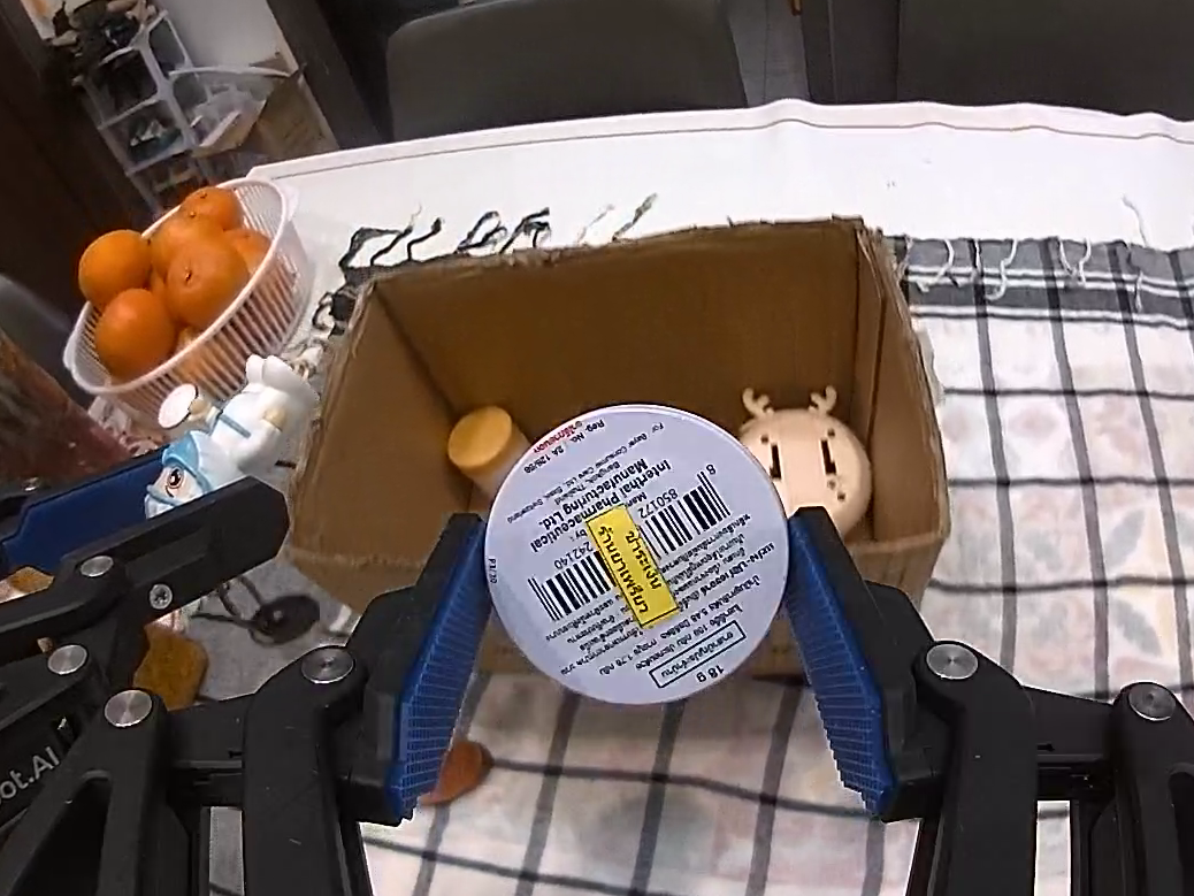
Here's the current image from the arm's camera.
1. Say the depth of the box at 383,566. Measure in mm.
That's 221 millimetres.
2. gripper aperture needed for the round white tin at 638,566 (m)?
I'd estimate 0.047 metres.
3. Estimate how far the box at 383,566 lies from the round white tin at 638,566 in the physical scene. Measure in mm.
Straight line: 150 millimetres.
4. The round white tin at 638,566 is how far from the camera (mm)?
The depth is 105 millimetres.
